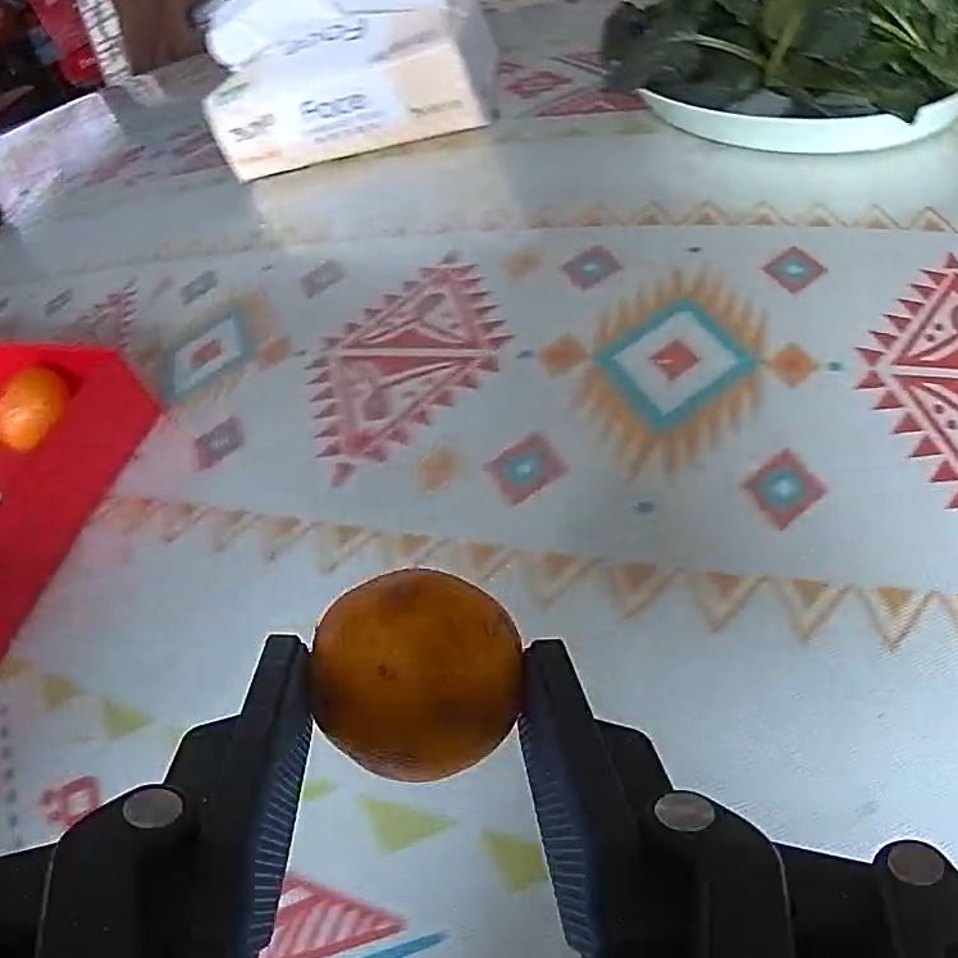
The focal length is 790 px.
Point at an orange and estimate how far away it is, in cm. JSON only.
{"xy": [415, 655], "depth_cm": 10.7}
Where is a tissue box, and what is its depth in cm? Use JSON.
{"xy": [357, 82], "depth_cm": 35.0}
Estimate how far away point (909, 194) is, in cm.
23.6
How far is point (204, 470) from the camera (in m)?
0.268
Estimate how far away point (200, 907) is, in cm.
6.6
